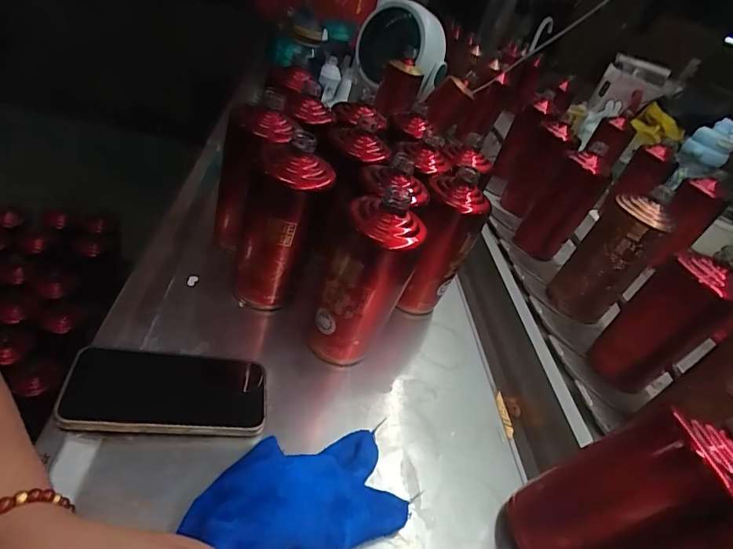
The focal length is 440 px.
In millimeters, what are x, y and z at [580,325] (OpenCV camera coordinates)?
(297, 71, 618)

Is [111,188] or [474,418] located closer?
[474,418]

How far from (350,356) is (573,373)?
28.0cm

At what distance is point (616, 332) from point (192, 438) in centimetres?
48.3

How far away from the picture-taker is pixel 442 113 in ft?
2.893

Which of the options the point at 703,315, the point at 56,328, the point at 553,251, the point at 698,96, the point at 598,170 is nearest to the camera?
the point at 703,315

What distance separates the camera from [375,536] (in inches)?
13.76

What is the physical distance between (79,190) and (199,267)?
1.548m

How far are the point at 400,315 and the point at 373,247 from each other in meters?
0.210

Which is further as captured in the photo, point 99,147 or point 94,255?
point 99,147

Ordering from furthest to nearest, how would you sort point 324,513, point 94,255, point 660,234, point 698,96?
1. point 698,96
2. point 94,255
3. point 660,234
4. point 324,513

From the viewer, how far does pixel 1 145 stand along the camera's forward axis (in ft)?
5.466

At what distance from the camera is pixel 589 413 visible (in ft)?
1.613

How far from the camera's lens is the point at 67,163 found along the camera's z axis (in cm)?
167.4

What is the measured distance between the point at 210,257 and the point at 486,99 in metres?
0.721

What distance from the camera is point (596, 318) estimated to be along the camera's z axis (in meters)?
0.628

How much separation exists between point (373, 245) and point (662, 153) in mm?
723

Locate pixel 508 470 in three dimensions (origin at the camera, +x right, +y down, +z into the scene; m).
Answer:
(0.144, 0.199, 0.449)

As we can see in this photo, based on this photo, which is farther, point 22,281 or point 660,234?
point 22,281

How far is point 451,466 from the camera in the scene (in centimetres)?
43.0

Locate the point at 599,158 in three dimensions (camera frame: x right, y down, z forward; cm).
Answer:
(33.5, -16.6, 63.7)

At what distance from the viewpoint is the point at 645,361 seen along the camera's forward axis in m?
0.511

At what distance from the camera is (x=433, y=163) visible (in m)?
0.538
